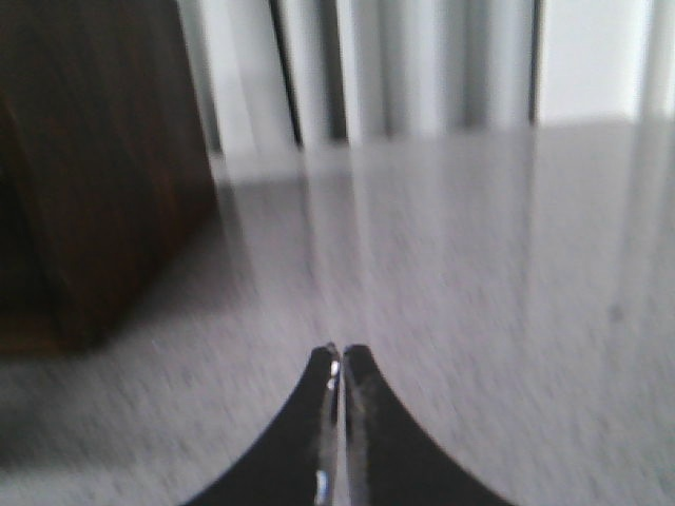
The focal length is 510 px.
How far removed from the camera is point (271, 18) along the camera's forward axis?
2.265 ft

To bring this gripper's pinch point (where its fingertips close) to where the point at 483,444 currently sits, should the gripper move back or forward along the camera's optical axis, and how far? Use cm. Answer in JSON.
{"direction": "forward", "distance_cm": 9.2}

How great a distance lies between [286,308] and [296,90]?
47.3 centimetres

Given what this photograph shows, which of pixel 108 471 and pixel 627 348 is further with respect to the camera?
pixel 627 348

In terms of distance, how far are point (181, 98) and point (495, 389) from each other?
350mm

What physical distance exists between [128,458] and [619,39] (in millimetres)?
733

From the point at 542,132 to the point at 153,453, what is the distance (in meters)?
0.618

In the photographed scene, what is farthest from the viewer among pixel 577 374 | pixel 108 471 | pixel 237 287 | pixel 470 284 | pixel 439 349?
pixel 237 287

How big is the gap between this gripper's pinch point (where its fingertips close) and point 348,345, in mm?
165

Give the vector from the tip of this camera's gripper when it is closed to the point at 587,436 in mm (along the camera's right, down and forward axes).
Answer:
(97, 46, 90)

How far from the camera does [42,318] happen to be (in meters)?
0.287

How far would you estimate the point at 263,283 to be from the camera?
0.362 meters

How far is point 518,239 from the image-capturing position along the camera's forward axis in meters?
0.383

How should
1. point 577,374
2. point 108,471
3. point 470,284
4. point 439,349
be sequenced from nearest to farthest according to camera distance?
point 108,471 → point 577,374 → point 439,349 → point 470,284

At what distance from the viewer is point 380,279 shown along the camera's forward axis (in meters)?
0.348

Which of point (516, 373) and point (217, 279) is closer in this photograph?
point (516, 373)

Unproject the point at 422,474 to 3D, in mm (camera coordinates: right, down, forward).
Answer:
(10, 30, 67)

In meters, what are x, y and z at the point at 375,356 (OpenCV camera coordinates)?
(0.018, 0.060, 0.269)

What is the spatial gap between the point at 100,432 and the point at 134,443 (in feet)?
0.070

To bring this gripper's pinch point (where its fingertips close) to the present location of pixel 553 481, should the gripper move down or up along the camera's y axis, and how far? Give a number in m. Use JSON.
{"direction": "down", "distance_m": 0.055}

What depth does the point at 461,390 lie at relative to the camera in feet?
0.787

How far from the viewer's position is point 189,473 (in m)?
0.211

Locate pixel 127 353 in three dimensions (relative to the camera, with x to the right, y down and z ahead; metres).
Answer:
(-0.122, 0.064, 0.297)

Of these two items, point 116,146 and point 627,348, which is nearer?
point 627,348

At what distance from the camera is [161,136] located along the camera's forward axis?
15.72 inches

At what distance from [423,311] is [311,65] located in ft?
1.626

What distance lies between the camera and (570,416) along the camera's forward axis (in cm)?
21.8
